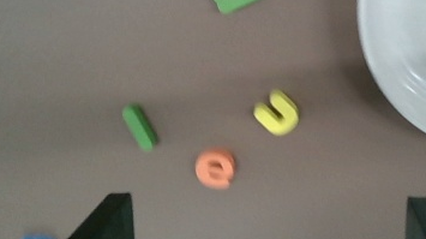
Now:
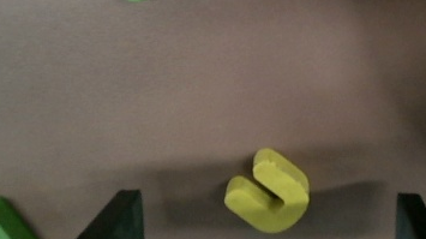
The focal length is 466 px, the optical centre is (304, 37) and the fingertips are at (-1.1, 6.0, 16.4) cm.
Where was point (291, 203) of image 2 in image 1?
[288, 119]
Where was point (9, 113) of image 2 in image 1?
[150, 61]
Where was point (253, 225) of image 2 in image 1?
[268, 129]
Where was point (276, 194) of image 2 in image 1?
[281, 113]
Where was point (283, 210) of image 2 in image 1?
[284, 123]
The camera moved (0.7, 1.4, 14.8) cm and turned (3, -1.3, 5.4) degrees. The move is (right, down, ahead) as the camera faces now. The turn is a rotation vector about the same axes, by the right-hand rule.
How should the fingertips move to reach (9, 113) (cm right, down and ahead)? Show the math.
Match in image 1: (150, 61)
Lens distortion: small
Without the rotation = (150, 61) rotated by (-3, 1.3, -5.4) degrees = (165, 99)
Disparity in x = 165 - 9 = 156 px
Pixels from centre = 165 - 304 = -139 px
Depth = (focal length × move right - pixels from centre × move ahead) / disparity = (466 × 0.7 - (-139) × 14.8) / 156 = (326.2 - (-2057.2)) / 156 = 2383.4 / 156 = 15.3 cm
Right of the camera = (x - centre x) × depth / focal length = (9 - 304) × 15.3 / 466 = -9.7 cm
Down from the camera = (y - centre y) × depth / focal length = (113 - 37) × 15.3 / 466 = 2.5 cm
From the fingertips = (right, down, depth) - fingertips = (-9.7, 2.5, 15.3) - (-1.1, 6.0, 16.4) = (-8.6, -3.5, -1.1) cm
If I closed now, would that point be between the fingertips? no
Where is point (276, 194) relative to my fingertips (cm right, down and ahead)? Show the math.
Match in image 1: (281, 113)
Lens distortion: small
Without the rotation = (281, 113) rotated by (-3, 1.3, -5.4) degrees = (300, 140)
Disparity in y = 140 - 194 = -54 px
Pixels from centre = 140 - 37 = 103 px
Depth = (focal length × move down - pixels from centre × move ahead) / disparity = (466 × 1.4 - 103 × 14.8) / (-54) = (652.4 - 1524.4) / (-54) = -872 / (-54) = 16.1 cm
Right of the camera = (x - centre x) × depth / focal length = (276 - 304) × 16.1 / 466 = -1.0 cm
Down from the camera = (y - centre y) × depth / focal length = (194 - 37) × 16.1 / 466 = 5.4 cm
From the fingertips = (right, down, depth) - fingertips = (-1.0, 5.4, 16.1) - (-1.1, 6.0, 16.4) = (0.1, -0.6, -0.3) cm
If I closed now, would that point be between the fingertips? yes
